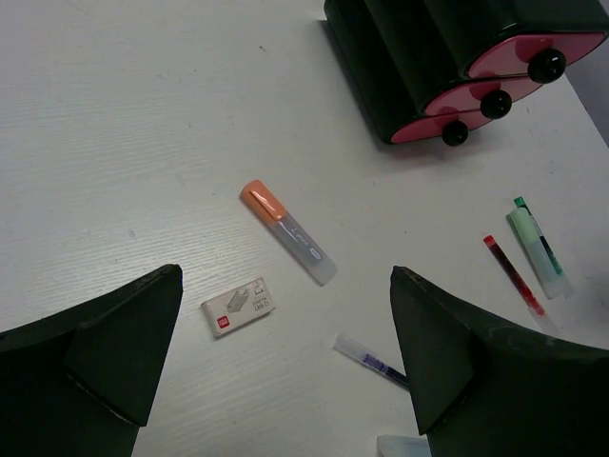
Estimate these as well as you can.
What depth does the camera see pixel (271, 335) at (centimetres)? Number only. 32.5
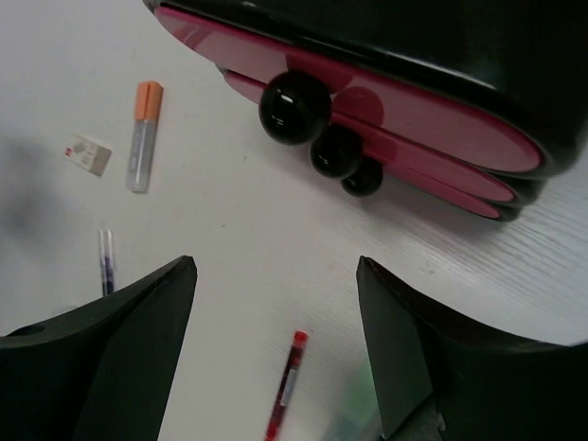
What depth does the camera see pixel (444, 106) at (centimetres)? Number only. 11.1
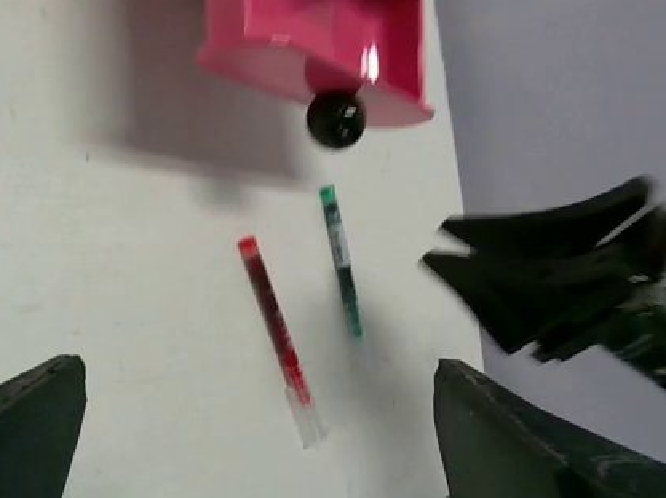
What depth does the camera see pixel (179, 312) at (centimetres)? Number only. 32.3
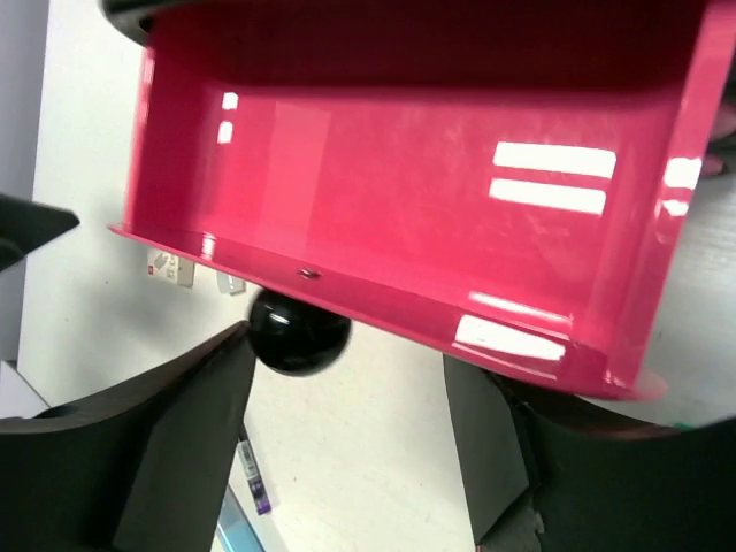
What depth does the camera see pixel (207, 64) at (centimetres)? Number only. 16.5
